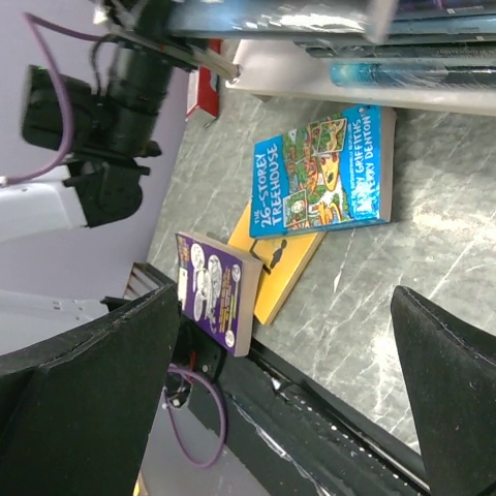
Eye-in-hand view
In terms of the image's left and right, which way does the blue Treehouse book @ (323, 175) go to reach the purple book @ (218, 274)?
left
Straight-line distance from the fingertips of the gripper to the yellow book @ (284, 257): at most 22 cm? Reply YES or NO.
NO
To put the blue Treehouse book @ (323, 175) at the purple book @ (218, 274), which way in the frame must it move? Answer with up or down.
down
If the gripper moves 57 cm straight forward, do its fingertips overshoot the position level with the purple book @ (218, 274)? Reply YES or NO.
YES
